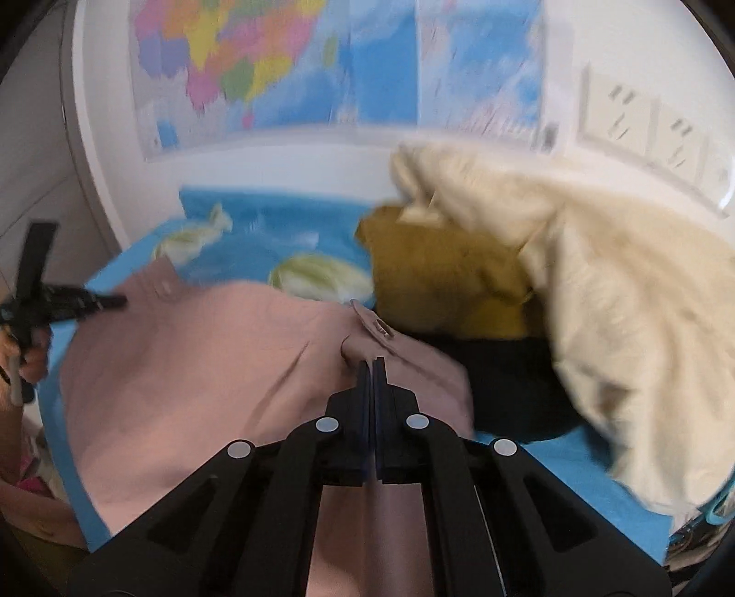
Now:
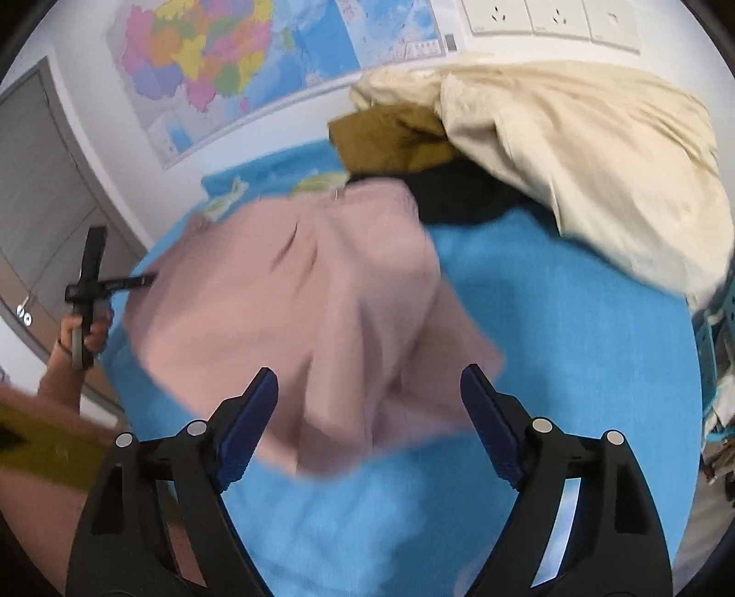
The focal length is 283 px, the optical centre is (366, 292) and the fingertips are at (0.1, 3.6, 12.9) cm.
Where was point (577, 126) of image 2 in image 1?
[689, 388]
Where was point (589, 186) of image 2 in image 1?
[660, 446]
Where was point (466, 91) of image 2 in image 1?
[594, 280]
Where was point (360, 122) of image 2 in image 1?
[423, 250]
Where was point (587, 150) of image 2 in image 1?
[682, 414]
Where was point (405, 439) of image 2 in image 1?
out of view
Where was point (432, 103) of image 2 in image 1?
[521, 244]
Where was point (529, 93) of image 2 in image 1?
[662, 314]
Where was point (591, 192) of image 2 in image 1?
[658, 451]
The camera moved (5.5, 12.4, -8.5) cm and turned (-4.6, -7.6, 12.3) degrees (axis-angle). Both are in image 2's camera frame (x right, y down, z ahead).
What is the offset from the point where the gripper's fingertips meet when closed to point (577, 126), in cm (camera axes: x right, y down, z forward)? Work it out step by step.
Same point in image 1: (689, 388)
Lens distortion: too large to triangulate
Estimated depth ≈ 13.2 cm
Right of the camera ≈ 15.1 cm
Down from the camera ≈ -11.8 cm
From the fingertips = (right, down, depth) - fingertips = (15.1, -11.8, 13.2) - (0.1, 3.6, 12.9) = (15.0, -15.4, 0.3) cm
Would the fingertips close on that exact spot? no
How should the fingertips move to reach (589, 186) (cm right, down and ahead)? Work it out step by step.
Same point in image 1: (660, 446)
Lens distortion: too large to triangulate
Estimated depth ≈ 14.0 cm
Right of the camera ≈ 15.5 cm
Down from the camera ≈ -7.4 cm
From the fingertips = (right, down, depth) - fingertips = (15.5, -7.4, 14.0) - (0.1, 3.6, 12.9) = (15.4, -11.0, 1.1) cm
Would the fingertips close on that exact spot? no
